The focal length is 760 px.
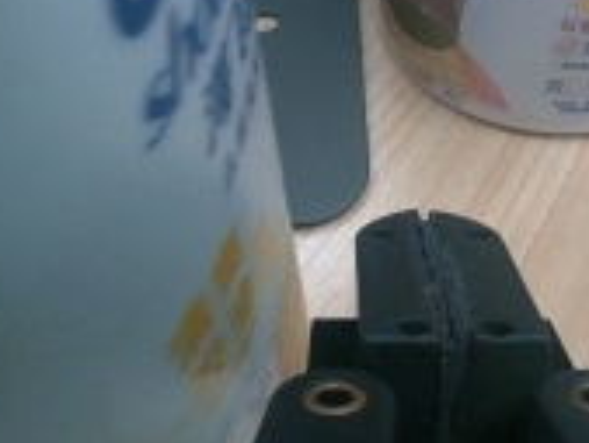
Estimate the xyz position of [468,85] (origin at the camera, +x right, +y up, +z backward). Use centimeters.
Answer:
(4.2, 3.3, -18.1)

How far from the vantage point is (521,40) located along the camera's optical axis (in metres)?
0.16

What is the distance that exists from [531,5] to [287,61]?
0.236ft

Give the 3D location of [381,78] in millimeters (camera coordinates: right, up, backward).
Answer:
(24, 38, -202)

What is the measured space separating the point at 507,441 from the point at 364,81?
0.448 ft

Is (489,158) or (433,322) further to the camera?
(489,158)

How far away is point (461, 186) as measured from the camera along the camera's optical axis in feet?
0.59

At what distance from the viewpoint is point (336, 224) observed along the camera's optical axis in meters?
0.18

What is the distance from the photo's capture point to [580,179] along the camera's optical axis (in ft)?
0.58

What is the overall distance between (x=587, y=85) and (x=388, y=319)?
0.11m

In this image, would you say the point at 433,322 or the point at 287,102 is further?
the point at 287,102

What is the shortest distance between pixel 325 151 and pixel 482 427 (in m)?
0.12

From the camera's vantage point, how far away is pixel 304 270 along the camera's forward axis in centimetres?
16.9

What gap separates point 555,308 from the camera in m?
0.16

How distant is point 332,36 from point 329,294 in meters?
0.08

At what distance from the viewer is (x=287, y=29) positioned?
214 millimetres

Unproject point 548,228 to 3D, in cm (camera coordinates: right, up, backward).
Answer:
(5.9, -0.2, -17.0)

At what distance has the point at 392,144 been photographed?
0.618ft

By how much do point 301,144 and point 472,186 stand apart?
43 millimetres

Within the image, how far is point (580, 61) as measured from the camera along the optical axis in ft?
0.54
